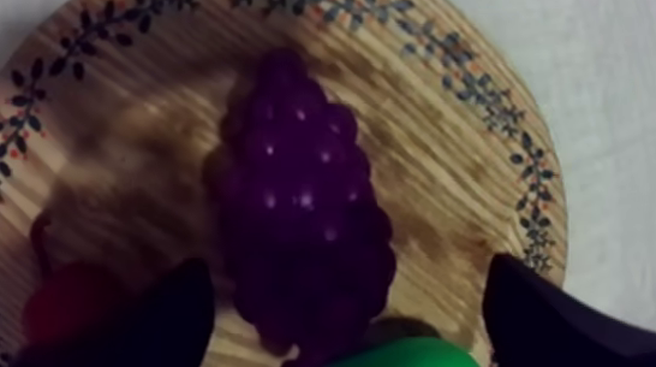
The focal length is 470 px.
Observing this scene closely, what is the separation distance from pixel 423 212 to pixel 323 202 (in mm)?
77

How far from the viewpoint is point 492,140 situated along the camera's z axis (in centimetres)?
21.7

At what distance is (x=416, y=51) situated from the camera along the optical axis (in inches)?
7.96

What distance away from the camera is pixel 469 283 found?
0.763 ft

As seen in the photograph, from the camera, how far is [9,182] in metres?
0.173

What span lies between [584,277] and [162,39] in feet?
0.888

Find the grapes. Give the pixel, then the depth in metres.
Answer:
(302,207), 0.160 metres

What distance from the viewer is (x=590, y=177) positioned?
246mm

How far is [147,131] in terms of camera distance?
0.622 feet

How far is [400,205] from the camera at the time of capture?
220 millimetres

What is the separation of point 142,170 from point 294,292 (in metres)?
0.087

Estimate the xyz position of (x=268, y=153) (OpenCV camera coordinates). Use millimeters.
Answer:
(-21, -10, 160)

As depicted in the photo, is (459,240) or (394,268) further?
(459,240)

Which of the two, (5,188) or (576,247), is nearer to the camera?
(5,188)

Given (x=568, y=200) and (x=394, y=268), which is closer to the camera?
(x=394, y=268)

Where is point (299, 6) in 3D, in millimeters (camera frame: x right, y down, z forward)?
(-12, -76, 189)

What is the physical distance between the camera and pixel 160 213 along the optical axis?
0.197 m

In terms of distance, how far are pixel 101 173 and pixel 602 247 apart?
0.939 feet
